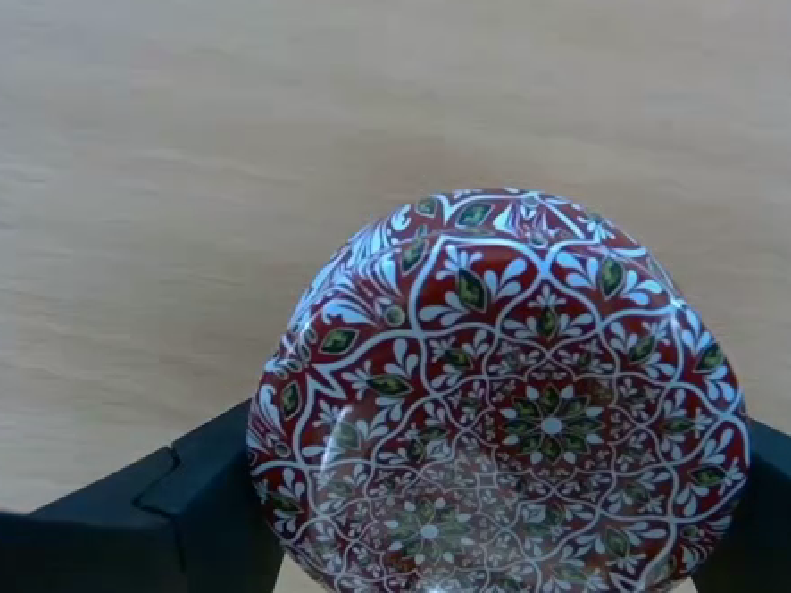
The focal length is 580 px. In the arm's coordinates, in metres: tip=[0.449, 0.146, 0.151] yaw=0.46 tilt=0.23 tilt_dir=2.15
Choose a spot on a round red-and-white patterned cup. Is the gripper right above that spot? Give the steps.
Round red-and-white patterned cup: at (500, 404)
Where the gripper would land: (474, 402)
Error right in the image ≈ 0.001 m
Error up in the image ≈ 0.011 m
Image right, in the arm's axes = (cos(yaw), sin(yaw)) = (cos(0.46), sin(0.46)) = (0.896, 0.444)
Image up, in the arm's axes = (-sin(yaw), cos(yaw)) = (-0.444, 0.896)
Move = error right × image right + error up × image up = 0.001 × (0.896, 0.444) + 0.011 × (-0.444, 0.896) = (-0.004, 0.010) m
Target = tip + move = (0.449, 0.146) + (-0.004, 0.010) = (0.445, 0.156) m
Length of the move = √((-0.004)² + 0.010²) = 0.011 m
Lined up (within 0.02 m)? 0.011 < 0.02, so yes
